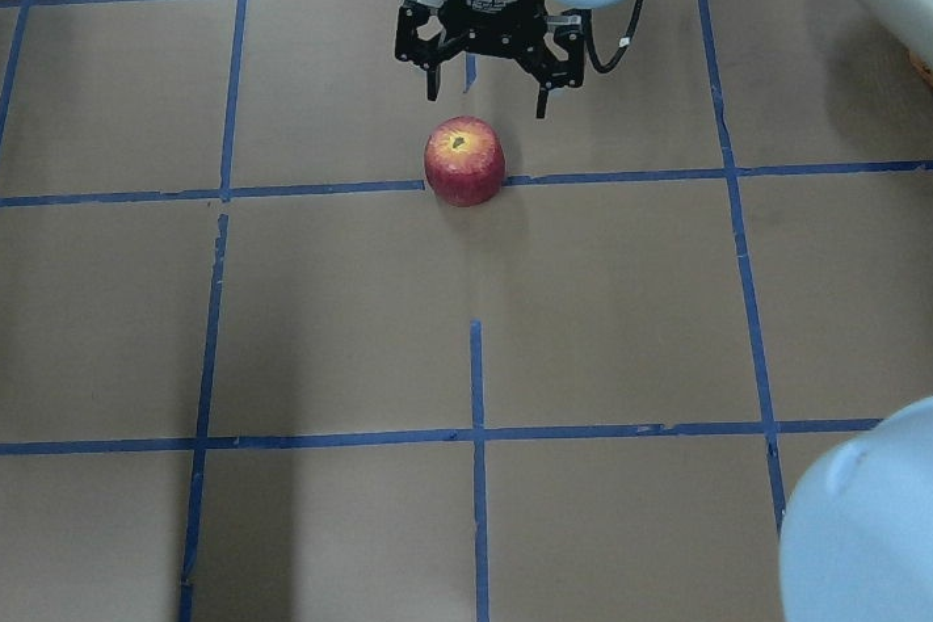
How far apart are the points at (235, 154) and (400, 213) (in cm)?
18.0
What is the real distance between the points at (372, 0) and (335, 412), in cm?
43.9
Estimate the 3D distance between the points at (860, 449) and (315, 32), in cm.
80.7
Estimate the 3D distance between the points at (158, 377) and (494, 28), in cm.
44.2
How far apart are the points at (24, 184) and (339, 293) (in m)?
0.342
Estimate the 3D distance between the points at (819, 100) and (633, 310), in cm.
29.0
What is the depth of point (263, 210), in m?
0.888
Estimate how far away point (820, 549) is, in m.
0.249
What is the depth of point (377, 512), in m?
0.767
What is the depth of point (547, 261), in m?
0.844
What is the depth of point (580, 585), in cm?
73.1
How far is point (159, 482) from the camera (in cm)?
78.3
